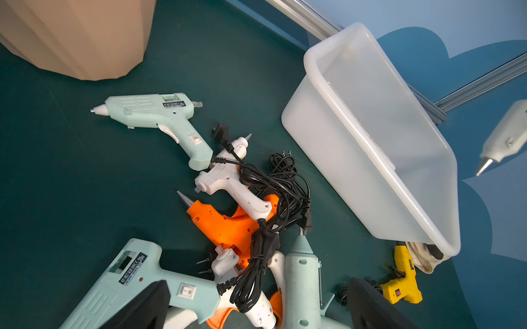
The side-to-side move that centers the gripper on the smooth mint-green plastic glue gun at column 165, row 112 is 117 millimetres to the left.
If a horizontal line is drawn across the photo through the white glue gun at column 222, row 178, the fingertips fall below it.
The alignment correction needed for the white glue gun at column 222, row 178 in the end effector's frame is 48 millimetres to the left and 20 millimetres down.
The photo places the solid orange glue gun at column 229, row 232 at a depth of 226 millimetres.
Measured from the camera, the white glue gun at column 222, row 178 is 237 millimetres away.
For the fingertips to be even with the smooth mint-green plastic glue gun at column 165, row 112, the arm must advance 176 millimetres.
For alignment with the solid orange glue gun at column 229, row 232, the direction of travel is left.
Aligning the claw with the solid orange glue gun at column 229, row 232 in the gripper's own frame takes 37 millimetres to the left and 70 millimetres down.
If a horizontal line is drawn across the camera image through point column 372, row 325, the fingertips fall above it.
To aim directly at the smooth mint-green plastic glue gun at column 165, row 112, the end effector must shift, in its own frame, up.
